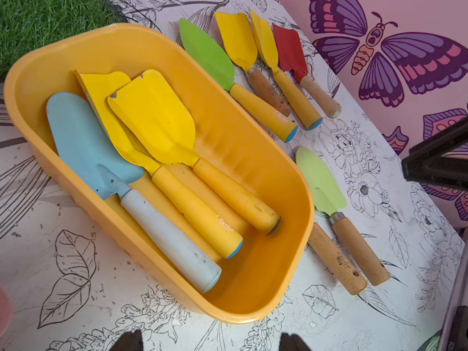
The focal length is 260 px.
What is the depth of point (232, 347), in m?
0.229
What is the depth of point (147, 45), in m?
0.248
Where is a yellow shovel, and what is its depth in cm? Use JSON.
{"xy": [145, 103], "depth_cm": 24.9}
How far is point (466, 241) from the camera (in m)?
0.484
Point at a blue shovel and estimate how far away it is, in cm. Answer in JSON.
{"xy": [88, 153], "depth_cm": 20.9}
